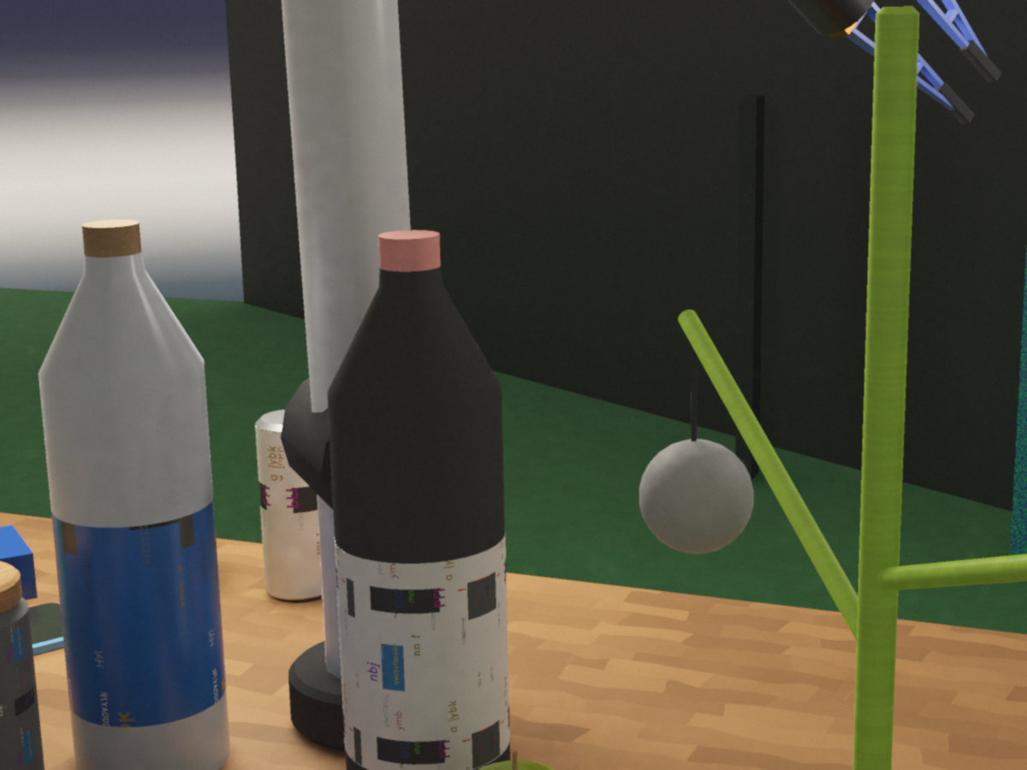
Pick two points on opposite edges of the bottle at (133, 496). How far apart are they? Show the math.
True size: about 8.6 cm
Opposite edges: (51, 502), (212, 491)
Size in pixels = sqrt((212 - 51)^2 + (502 - 491)^2) = 161 px
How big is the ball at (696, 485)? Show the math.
True size: about 4.7 cm
Opposite edges: (696, 439), (696, 553)
Size in pixels = 553 - 439 = 114 px
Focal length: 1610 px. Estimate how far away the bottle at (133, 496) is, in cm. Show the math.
Distance from the camera = focal length * true size / size in pixels = 1610 * 8.6 / 161 = 86.0 cm
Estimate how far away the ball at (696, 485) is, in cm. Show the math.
Distance from the camera = focal length * true size / size in pixels = 1610 * 4.7 / 114 = 66.4 cm
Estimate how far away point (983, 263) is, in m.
3.428
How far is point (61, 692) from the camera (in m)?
1.022
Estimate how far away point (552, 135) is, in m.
4.489
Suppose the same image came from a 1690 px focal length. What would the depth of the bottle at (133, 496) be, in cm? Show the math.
Distance from the camera = focal length * true size / size in pixels = 1690 * 8.6 / 161 = 90.3 cm
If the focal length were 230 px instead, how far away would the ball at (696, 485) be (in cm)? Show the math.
Distance from the camera = focal length * true size / size in pixels = 230 * 4.7 / 114 = 9.5 cm
